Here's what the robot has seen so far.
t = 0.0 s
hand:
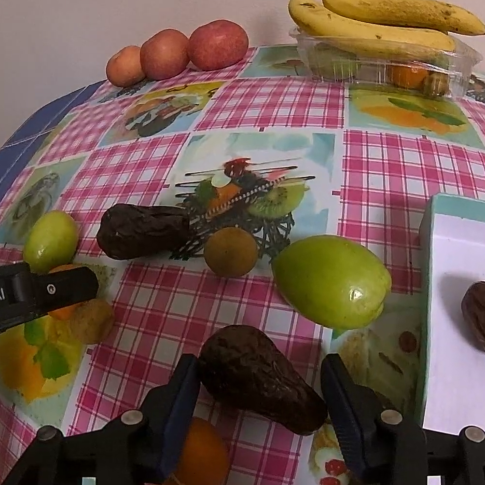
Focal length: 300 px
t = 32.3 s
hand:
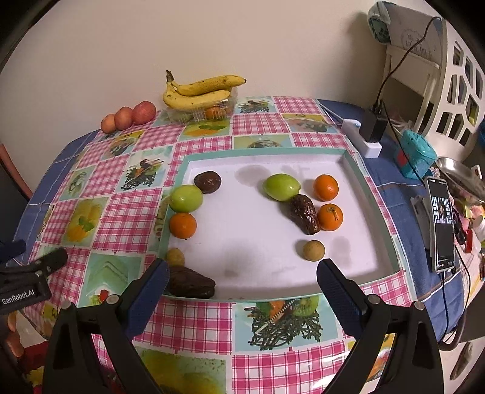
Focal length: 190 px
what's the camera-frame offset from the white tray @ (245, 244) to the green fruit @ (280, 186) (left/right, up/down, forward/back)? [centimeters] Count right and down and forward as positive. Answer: (+4.8, -7.4, +1.2)
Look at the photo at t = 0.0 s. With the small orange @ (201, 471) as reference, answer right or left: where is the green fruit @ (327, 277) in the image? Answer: right
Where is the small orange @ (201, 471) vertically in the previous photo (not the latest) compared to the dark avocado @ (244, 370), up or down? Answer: down
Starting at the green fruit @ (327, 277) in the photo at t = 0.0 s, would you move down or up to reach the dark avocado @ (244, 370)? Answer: down
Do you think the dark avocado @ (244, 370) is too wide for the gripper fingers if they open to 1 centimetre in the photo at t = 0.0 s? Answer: yes
